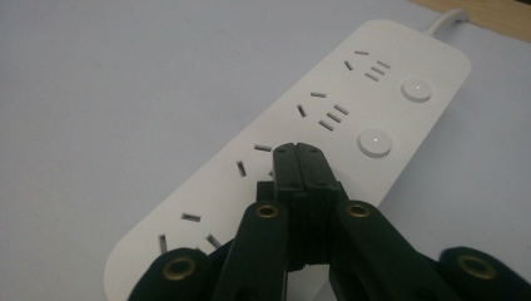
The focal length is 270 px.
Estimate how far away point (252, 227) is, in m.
0.065
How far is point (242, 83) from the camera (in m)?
0.189
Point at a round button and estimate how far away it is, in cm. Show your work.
Position in the image: (375, 139)
Endpoints: (358, 142), (391, 142)
Size in pixels = 391 − 358 = 33 px
Physical size ≈ 1.4 cm
Distance from the camera = focal length × physical size / size in pixels = 270 × 1.4 / 33 = 11.5 cm
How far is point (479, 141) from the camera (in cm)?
16.1
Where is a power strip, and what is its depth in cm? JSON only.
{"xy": [362, 108], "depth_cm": 13.5}
